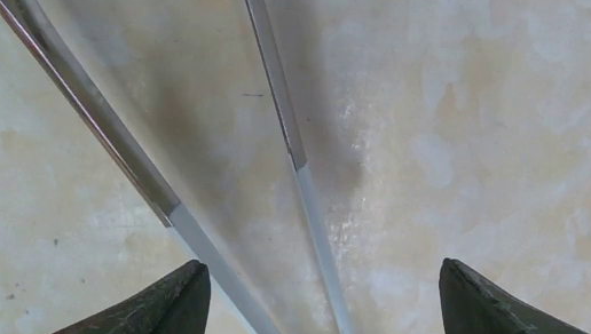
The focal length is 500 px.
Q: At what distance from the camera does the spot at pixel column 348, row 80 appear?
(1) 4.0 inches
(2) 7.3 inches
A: 2
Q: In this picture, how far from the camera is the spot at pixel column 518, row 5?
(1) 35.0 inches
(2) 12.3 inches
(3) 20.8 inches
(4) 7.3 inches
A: 4
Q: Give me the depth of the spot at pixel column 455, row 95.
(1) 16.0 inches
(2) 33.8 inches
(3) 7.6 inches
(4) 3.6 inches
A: 3
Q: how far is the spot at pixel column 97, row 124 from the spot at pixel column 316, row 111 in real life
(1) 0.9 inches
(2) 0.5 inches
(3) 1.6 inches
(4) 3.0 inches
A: 4
